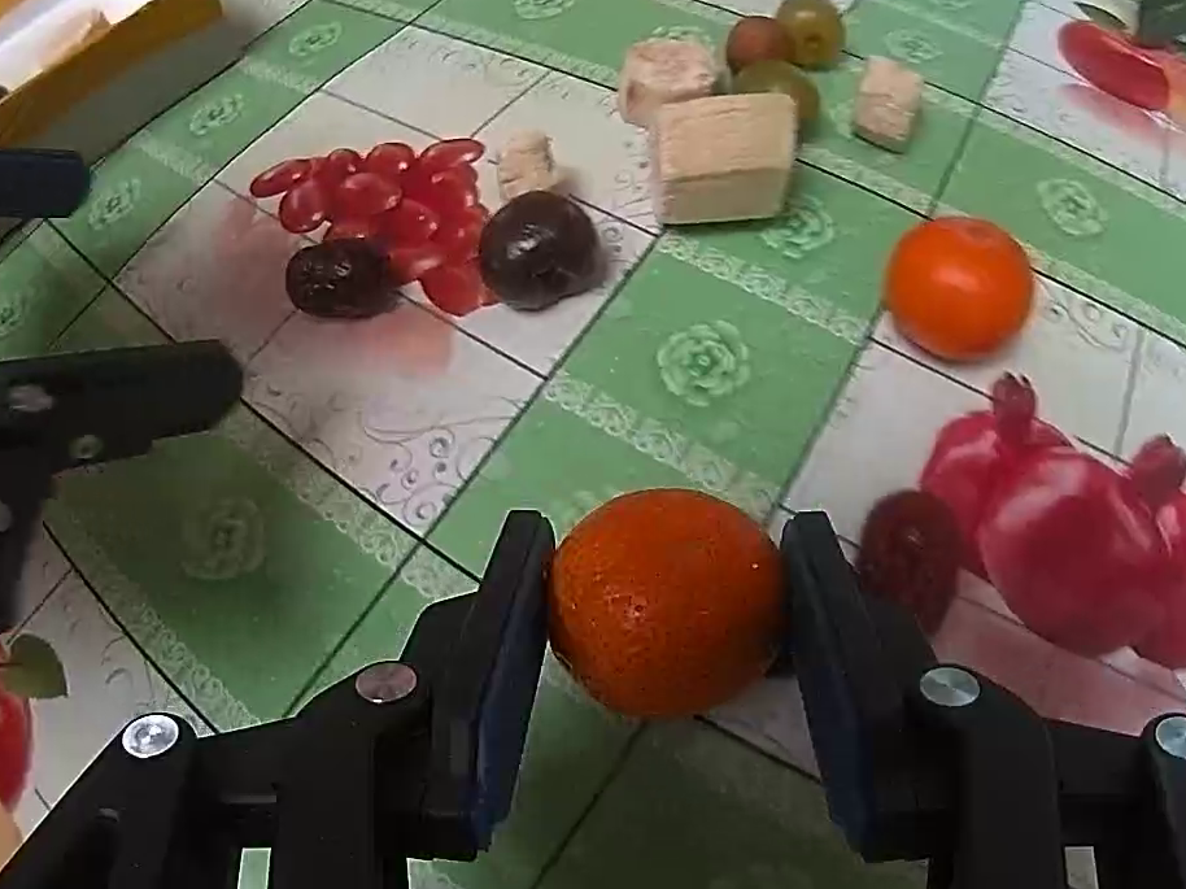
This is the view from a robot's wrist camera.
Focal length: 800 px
Side to side, the width of the dark wrinkled fruit seen at (539, 249) is about 2.9 centimeters.
The camera is separated from the small orange seen at (958, 284) by 16.4 centimeters.
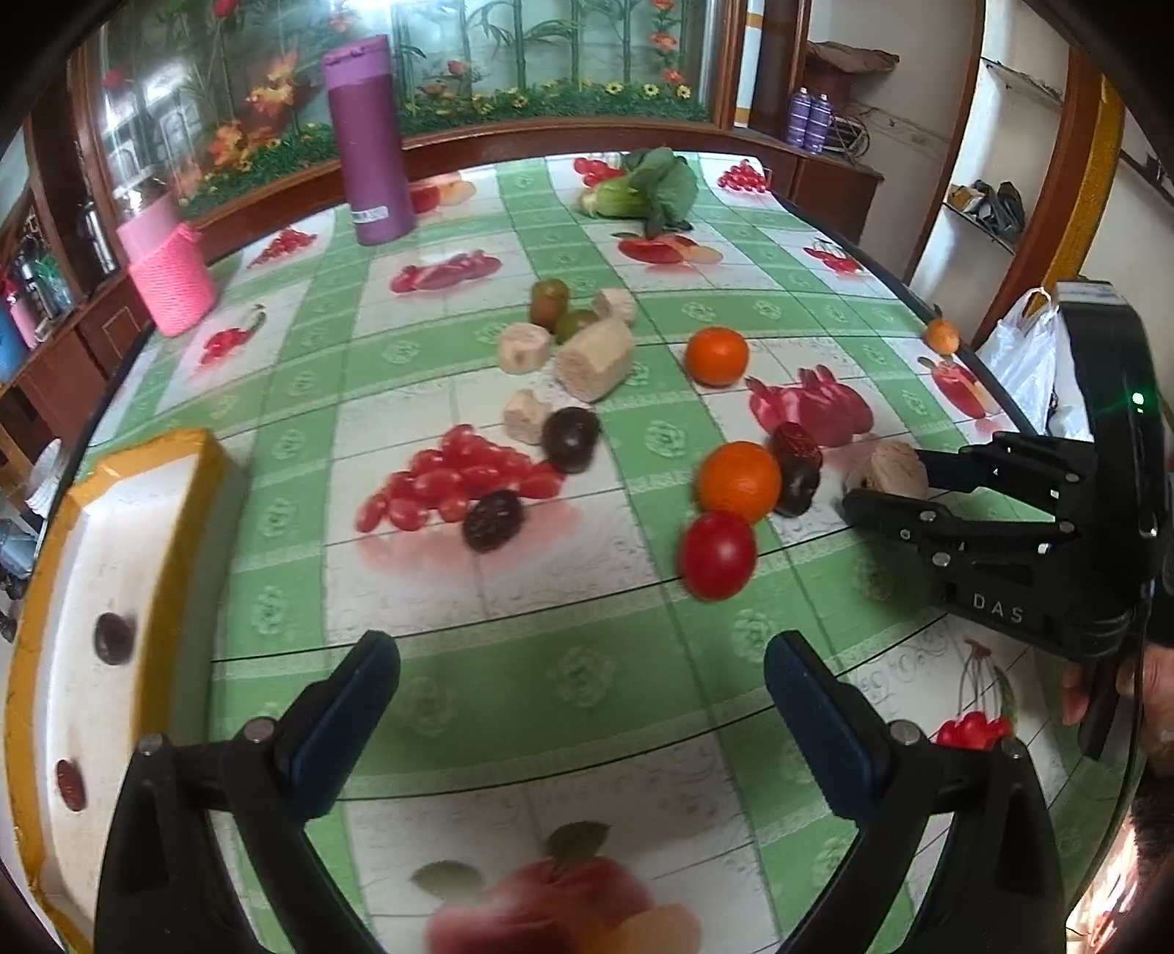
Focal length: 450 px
Side to side, the width of the dark round plum seen at (572, 428) is about 2.3 centimeters.
The camera is separated from the dark round plum seen at (572, 428) by 18.6 centimeters.
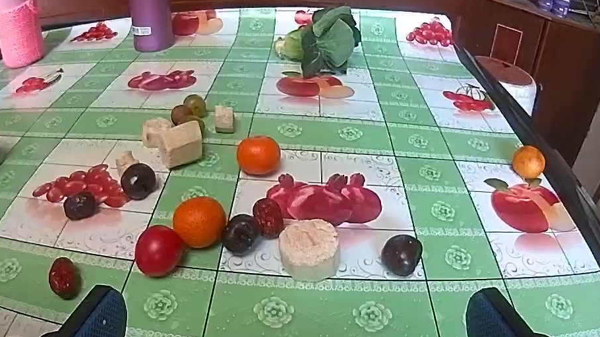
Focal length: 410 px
Side to side, the width of the small orange seen at (199, 221) is about 3.4 centimeters.
The camera is separated from the small orange seen at (199, 221) by 25.0 centimeters.
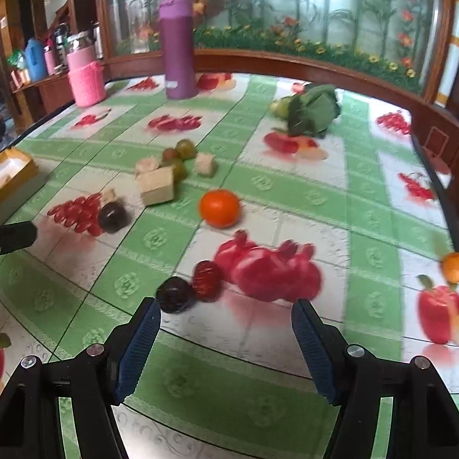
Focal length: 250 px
The camera is separated from the small orange seen at (218, 204) by 19.6 centimeters.
